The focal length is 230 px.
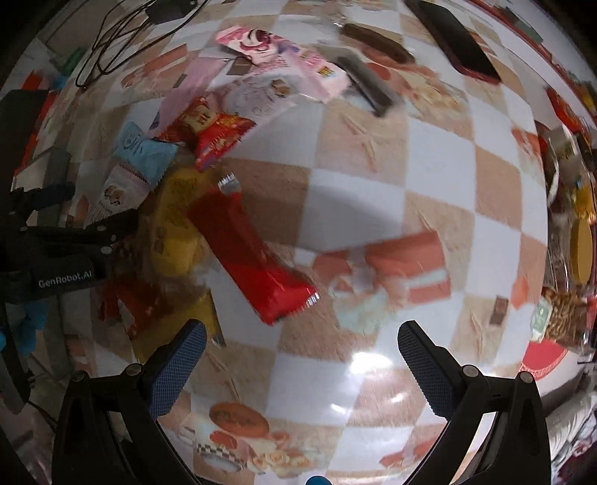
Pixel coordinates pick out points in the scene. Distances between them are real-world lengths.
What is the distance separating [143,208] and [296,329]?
0.616ft

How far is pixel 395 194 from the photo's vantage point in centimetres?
18.2

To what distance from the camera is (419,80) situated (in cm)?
17.7

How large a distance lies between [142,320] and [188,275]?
69 mm

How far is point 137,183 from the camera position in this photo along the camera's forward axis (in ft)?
0.619

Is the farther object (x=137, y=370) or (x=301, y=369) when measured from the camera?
(x=301, y=369)

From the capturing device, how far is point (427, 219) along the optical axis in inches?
7.15

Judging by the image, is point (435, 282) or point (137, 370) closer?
point (137, 370)

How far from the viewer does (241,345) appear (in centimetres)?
18.9

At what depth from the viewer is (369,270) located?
0.605ft

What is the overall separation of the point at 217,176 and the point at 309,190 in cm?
7.8

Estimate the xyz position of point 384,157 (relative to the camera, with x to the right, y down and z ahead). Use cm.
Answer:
(7.4, -8.6, 18.2)

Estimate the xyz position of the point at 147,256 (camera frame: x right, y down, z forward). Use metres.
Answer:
(-0.148, 0.002, 0.190)

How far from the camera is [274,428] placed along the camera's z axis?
18.9cm

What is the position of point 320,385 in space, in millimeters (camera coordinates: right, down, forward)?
(18, 120, 187)

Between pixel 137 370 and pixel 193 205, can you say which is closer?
pixel 137 370

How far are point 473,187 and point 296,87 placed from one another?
7.94 inches

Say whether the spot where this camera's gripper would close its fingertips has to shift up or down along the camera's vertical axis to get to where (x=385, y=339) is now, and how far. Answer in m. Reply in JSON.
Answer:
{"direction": "down", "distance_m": 0.039}

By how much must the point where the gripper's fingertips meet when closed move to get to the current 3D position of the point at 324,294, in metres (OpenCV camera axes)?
(0.019, -0.004, 0.056)

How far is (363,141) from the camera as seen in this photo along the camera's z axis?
182 mm

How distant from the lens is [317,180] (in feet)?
0.605

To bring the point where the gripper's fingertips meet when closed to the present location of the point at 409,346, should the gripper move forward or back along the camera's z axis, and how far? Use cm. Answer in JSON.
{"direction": "back", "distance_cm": 3.4}

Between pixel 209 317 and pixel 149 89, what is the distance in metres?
0.285

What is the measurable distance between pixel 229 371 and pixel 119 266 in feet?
0.518

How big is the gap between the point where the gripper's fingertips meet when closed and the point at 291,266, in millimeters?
64
